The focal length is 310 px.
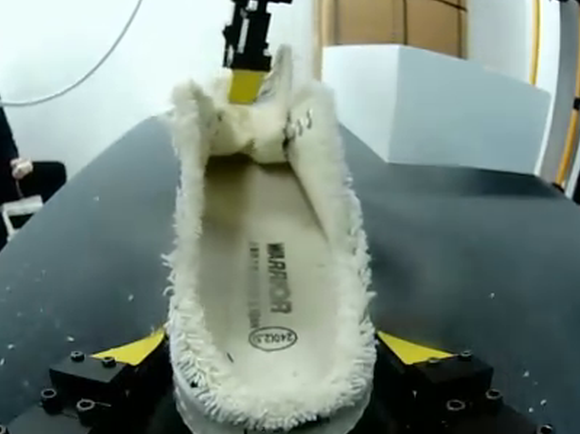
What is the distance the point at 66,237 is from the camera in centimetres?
19.4

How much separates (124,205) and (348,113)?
375mm

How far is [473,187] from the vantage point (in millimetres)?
307

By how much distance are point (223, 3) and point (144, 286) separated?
1491 millimetres

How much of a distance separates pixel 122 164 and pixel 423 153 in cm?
37.1

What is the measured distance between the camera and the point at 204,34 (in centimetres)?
124.0

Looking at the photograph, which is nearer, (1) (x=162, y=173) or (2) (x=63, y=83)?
(1) (x=162, y=173)

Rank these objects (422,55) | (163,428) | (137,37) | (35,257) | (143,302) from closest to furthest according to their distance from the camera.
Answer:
(163,428)
(143,302)
(35,257)
(422,55)
(137,37)

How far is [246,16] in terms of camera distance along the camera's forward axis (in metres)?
0.169

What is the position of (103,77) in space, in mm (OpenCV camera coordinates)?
(-939, -732, 1249)

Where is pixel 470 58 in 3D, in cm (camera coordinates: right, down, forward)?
(97.0, -84.9, 127.5)

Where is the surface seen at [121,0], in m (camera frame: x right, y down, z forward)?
(-0.812, -1.098, 1.075)

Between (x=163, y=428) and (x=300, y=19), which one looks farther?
(x=300, y=19)

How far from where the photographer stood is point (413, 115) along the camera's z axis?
328 millimetres

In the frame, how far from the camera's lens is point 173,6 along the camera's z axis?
1.149 meters

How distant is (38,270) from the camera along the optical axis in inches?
6.19

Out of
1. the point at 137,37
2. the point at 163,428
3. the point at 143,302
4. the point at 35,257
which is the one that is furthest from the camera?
the point at 137,37

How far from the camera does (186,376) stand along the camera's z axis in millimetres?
72

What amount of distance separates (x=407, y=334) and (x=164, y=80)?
1541mm

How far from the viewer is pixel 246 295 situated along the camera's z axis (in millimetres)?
123

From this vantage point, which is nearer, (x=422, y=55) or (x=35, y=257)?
(x=35, y=257)

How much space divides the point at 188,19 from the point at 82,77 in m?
0.641

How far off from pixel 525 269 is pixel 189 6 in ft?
5.172
